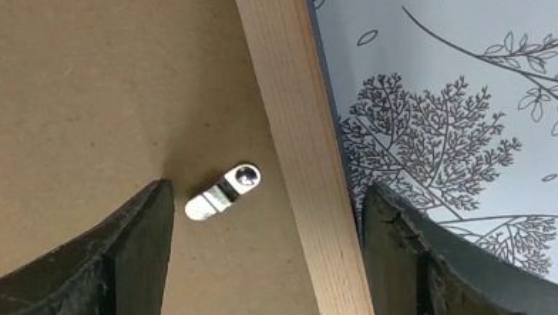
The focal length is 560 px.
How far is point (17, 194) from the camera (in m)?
0.164
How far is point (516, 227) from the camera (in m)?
0.160
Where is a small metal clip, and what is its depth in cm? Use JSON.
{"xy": [242, 178], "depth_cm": 15.5}
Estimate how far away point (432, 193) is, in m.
0.158
